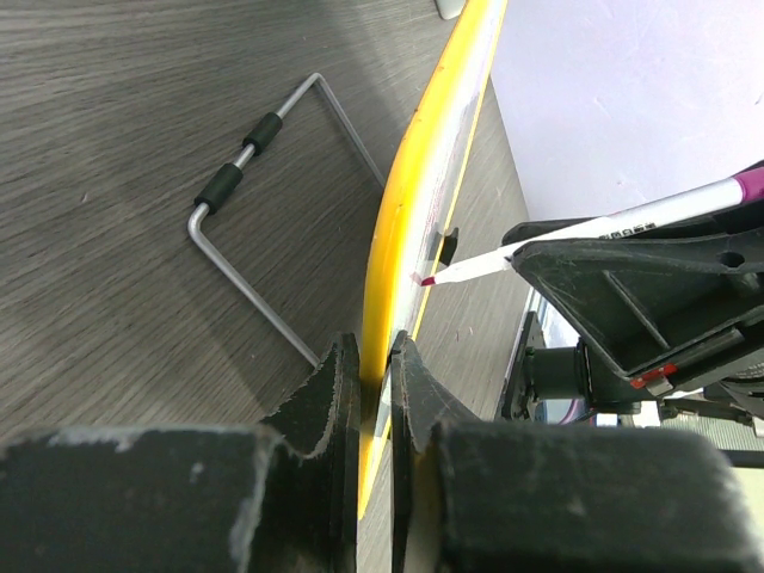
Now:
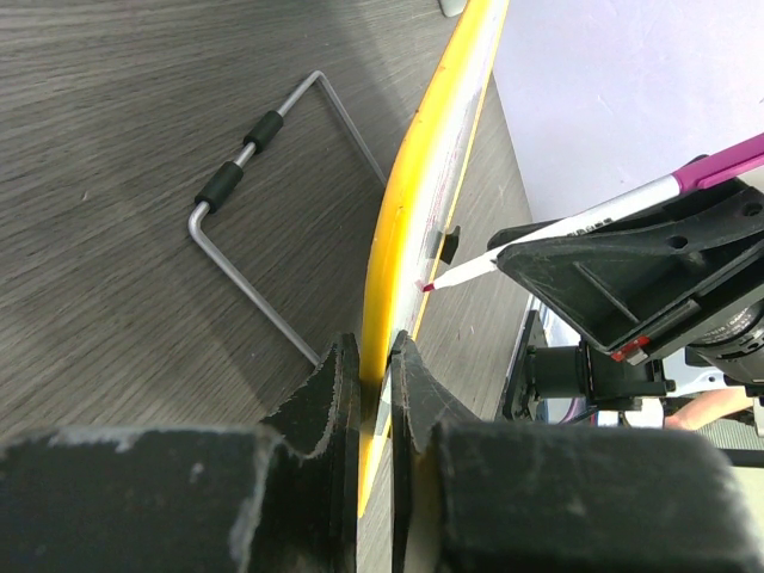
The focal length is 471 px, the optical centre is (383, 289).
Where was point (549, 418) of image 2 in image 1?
[548, 419]
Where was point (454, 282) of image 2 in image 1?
[453, 283]
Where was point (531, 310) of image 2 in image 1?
[529, 312]
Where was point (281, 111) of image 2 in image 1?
[280, 113]
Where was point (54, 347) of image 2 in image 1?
[54, 349]
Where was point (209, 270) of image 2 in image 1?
[209, 271]
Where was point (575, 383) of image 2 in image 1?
[574, 384]
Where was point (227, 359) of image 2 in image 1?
[227, 361]
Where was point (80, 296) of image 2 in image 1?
[80, 298]
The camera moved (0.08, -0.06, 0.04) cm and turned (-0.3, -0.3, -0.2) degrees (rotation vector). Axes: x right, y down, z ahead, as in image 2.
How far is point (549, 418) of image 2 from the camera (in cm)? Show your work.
Same point in image 1: (548, 419)
Lens distortion: small
Corrected for the turn = (548, 419) rotated by (0.3, 0.3, 0.2) degrees = (550, 417)
Parallax in x = 550 − 549 = 1 px, too small to triangulate
Depth by eye ≈ 60.8 cm
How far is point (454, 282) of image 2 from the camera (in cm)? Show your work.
Same point in image 1: (453, 283)
Lens distortion: small
Corrected for the turn = (453, 283) rotated by (0.3, 0.3, 0.2) degrees = (456, 281)
Parallax in x = 456 − 454 = 2 px, too small to triangulate
Depth by eye ≈ 23.7 cm
